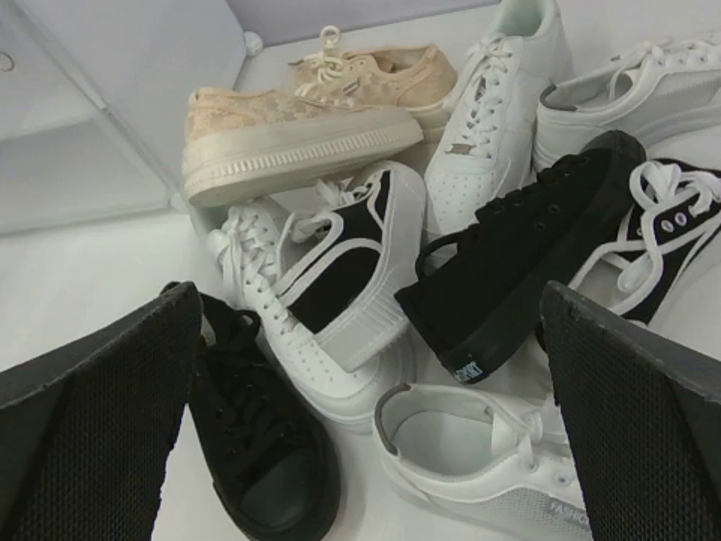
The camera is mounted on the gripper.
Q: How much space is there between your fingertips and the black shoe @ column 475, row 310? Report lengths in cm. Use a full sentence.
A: The distance separating the black shoe @ column 475, row 310 from the fingertips is 21.7 cm.
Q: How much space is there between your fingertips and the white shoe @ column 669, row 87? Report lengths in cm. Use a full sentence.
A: The distance separating the white shoe @ column 669, row 87 from the fingertips is 42.7 cm.
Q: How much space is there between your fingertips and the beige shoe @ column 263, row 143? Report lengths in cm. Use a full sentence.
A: The distance separating the beige shoe @ column 263, row 143 from the fingertips is 32.6 cm.
